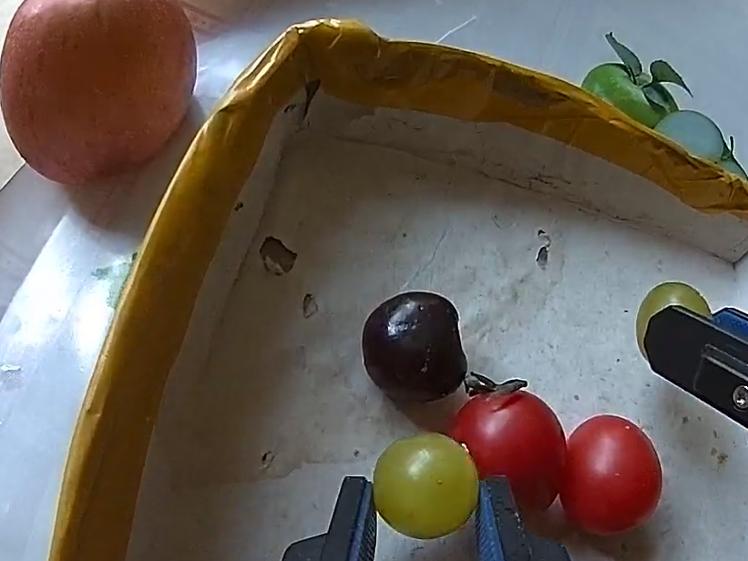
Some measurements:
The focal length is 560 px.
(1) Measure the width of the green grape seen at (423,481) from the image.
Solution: Approximately 2.2 cm.
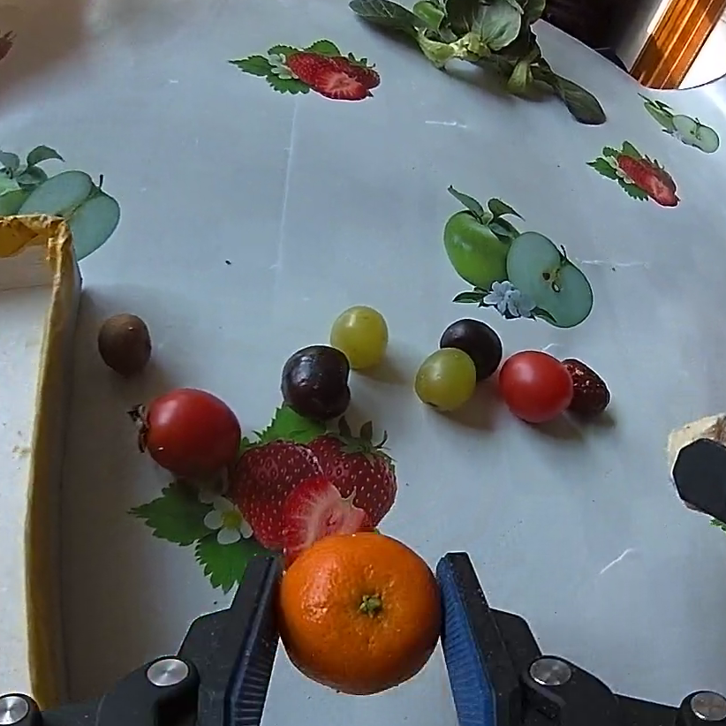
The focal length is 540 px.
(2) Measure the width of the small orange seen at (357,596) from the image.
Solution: Approximately 3.2 cm.
